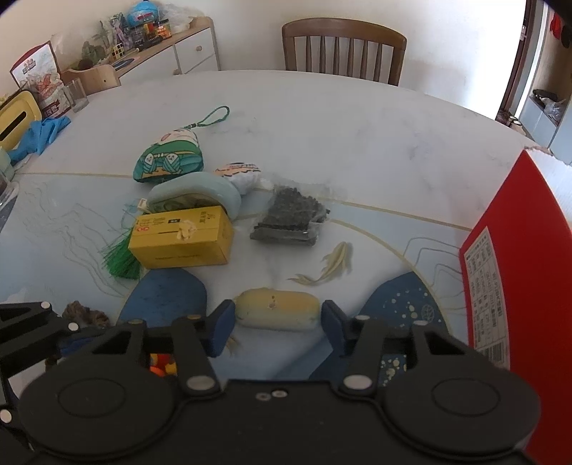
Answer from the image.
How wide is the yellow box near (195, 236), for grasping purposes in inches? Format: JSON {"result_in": 1.6}
